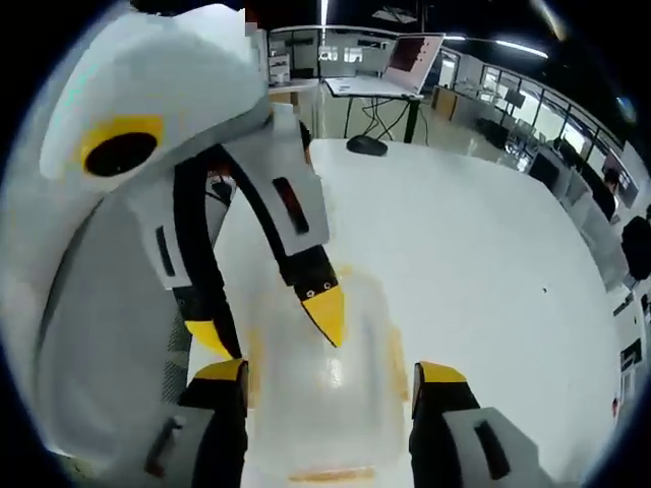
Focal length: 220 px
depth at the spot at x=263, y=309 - 24 centimeters
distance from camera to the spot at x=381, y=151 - 45 centimeters
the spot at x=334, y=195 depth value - 37 centimeters
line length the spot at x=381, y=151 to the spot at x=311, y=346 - 44 centimeters
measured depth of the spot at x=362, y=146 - 45 centimeters
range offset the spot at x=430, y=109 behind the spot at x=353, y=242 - 314 centimeters
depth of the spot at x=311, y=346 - 22 centimeters
